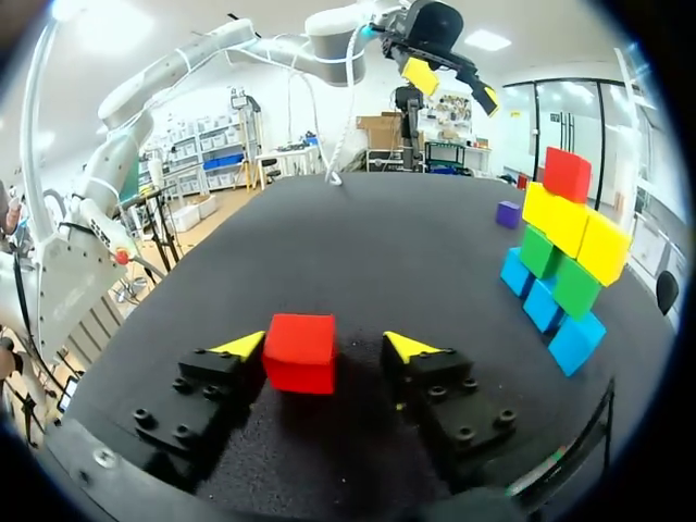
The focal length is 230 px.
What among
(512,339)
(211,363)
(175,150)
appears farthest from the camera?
(175,150)

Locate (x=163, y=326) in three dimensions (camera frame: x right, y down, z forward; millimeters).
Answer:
(-131, 57, 136)

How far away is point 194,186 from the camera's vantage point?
404.1 cm

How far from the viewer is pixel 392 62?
3083 millimetres

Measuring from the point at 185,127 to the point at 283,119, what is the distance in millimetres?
2279

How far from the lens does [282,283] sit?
18.3 centimetres

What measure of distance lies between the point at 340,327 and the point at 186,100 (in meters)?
5.663

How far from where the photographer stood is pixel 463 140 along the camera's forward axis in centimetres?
365.7

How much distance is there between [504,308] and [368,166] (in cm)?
386.3

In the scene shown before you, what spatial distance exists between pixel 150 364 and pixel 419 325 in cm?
18.2

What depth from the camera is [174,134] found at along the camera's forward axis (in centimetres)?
374.2

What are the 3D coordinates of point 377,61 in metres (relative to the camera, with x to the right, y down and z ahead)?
(0.828, -3.569, 3.104)

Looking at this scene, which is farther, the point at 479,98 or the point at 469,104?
the point at 469,104

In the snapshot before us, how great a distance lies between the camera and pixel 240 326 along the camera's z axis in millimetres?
141

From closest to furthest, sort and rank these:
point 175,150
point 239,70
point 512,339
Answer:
point 512,339, point 175,150, point 239,70

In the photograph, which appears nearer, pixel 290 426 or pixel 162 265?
pixel 290 426

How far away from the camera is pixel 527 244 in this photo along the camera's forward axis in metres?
0.124

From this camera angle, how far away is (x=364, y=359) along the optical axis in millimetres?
117

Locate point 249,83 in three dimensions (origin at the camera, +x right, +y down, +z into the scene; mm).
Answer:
(-1628, -3314, 3350)

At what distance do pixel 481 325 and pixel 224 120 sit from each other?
4.974 m

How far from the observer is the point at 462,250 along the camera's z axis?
0.212 m

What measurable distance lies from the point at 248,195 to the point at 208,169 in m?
1.450
